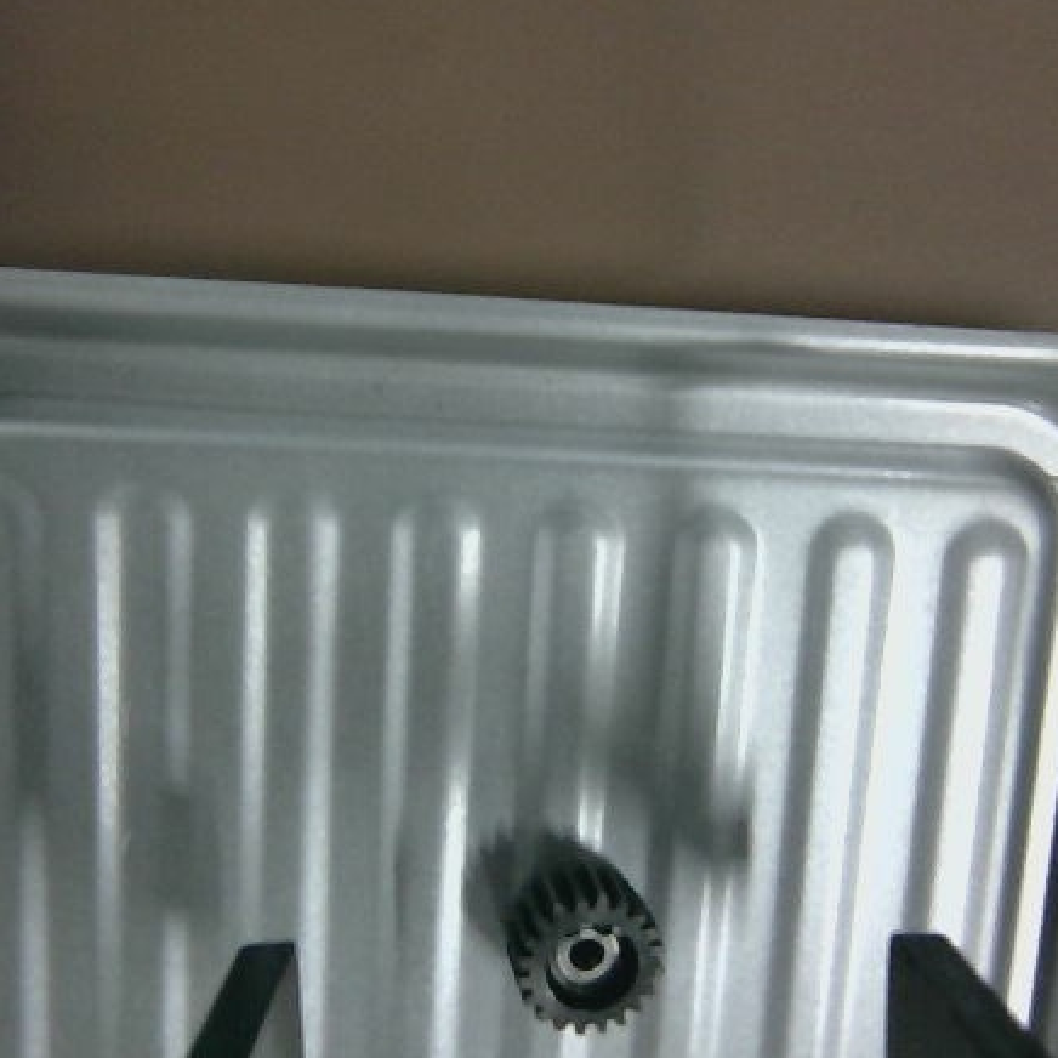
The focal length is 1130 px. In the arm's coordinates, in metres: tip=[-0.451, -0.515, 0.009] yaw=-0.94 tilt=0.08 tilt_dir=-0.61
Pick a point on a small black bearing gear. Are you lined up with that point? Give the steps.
Small black bearing gear: pixel (583, 942)
Going straight down, the gripper lands at: (587, 979)
Error right in the picture ≈ 0.000 m
Error up in the picture ≈ 0.005 m
Picture right, in the arm's axes = (cos(yaw), sin(yaw)) = (cos(-0.94), sin(-0.94)) = (0.590, -0.808)
Picture up, in the arm's axes = (-sin(yaw), cos(yaw)) = (0.808, 0.590)
Move = error right × picture right + error up × picture up = 0.000 × (0.590, -0.808) + 0.005 × (0.808, 0.590) = (0.004, 0.003) m
Target = tip + move = (-0.451, -0.515) + (0.004, 0.003) = (-0.447, -0.512) m
Distance to move = √(0.004² + 0.003²) = 0.005 m
Lined up (within 0.02 m)? 0.005 < 0.02, so yes
